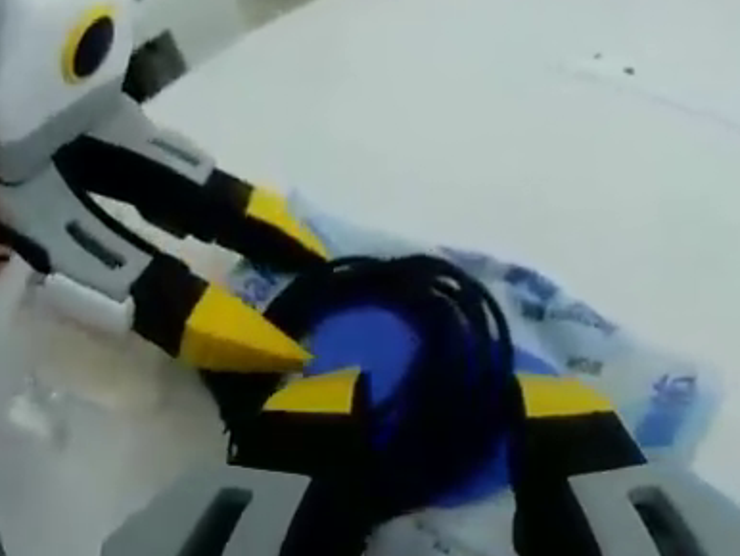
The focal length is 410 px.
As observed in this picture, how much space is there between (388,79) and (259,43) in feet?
0.88

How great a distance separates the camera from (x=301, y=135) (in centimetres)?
28.8

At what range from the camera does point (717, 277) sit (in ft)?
0.45

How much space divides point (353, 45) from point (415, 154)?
21.5cm

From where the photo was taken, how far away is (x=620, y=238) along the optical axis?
165mm

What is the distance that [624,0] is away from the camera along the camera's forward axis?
0.32 m

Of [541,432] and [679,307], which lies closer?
[541,432]

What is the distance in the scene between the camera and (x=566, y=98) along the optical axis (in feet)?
0.77

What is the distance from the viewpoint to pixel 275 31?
47.9cm

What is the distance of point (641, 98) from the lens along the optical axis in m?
0.22

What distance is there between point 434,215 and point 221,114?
26.3 cm

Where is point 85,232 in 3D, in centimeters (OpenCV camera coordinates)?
(-9.9, -0.9, 11.6)

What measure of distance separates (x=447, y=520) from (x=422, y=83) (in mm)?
290

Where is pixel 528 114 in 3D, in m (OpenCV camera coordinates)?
(0.102, -0.105, 0.235)

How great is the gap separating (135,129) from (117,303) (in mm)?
83

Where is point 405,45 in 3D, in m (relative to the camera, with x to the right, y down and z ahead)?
(0.029, -0.221, 0.343)

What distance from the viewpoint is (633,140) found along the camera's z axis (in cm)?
19.6

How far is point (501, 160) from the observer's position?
217 millimetres

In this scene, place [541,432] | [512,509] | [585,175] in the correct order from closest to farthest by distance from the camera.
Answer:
[541,432]
[512,509]
[585,175]

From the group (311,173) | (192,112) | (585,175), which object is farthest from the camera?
(192,112)

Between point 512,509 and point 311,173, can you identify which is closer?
point 512,509

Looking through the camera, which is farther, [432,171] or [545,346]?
[432,171]

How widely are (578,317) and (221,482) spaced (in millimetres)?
135
